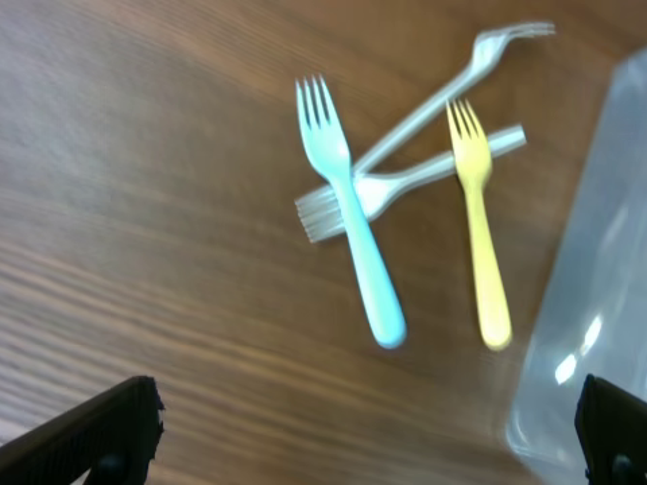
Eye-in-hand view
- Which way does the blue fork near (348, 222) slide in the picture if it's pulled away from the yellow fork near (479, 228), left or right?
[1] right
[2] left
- 2
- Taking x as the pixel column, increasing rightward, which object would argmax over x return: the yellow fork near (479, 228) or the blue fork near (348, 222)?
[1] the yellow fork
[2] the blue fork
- 1
